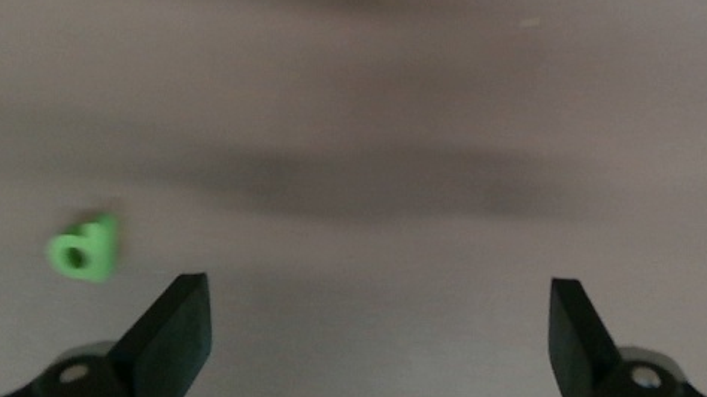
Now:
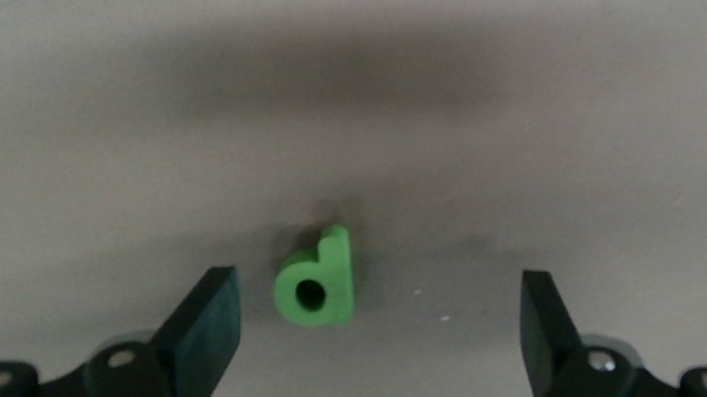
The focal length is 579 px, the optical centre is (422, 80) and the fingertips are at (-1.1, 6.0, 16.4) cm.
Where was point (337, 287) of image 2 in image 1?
[100, 255]
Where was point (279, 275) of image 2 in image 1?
[55, 240]
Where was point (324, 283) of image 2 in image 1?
[87, 251]
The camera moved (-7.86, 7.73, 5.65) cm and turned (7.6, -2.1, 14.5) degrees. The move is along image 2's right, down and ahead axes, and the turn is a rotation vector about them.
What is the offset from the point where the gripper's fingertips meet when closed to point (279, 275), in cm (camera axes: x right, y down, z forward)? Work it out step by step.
Match in image 1: (55, 240)
Lens distortion: small
Without the rotation = (55, 240) rotated by (-7.6, 2.1, -14.5) degrees = (127, 410)
Shift in x = 127 − 279 = -152 px
Pixels from centre = 127 − 422 = -295 px
Depth = (focal length × move right − pixels from centre × move ahead) / shift = (579 × (-7.86) − (-295) × 5.65) / (-152) = (-4550.94 − (-1666.75)) / (-152) = -2884.19 / (-152) = 19.0 cm
Right of the camera = (x − centre x) × depth / focal length = (279 − 422) × 19.0 / 579 = -4.7 cm
Down from the camera = (y − centre y) × depth / focal length = (275 − 80) × 19.0 / 579 = 6.4 cm
From the fingertips = (right, down, depth) − fingertips = (-4.7, 6.4, 19.0) − (-1.1, 6.0, 16.4) = (-3.6, 0.4, 2.6) cm
Would the fingertips close on that exact spot? no
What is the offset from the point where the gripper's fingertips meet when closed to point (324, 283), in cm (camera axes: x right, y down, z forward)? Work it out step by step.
Match in image 1: (87, 251)
Lens distortion: small
Without the rotation = (87, 251) rotated by (-7.6, 2.1, -14.5) degrees = (161, 414)
Shift in x = 161 − 324 = -163 px
Pixels from centre = 161 − 422 = -261 px
Depth = (focal length × move right − pixels from centre × move ahead) / shift = (579 × (-7.86) − (-261) × 5.65) / (-163) = (-4550.94 − (-1474.65)) / (-163) = -3076.29 / (-163) = 18.9 cm
Right of the camera = (x − centre x) × depth / focal length = (324 − 422) × 18.9 / 579 = -3.2 cm
Down from the camera = (y − centre y) × depth / focal length = (283 − 80) × 18.9 / 579 = 6.6 cm
From the fingertips = (right, down, depth) − fingertips = (-3.2, 6.6, 18.9) − (-1.1, 6.0, 16.4) = (-2.1, 0.6, 2.5) cm
Would the fingertips close on that exact spot? no
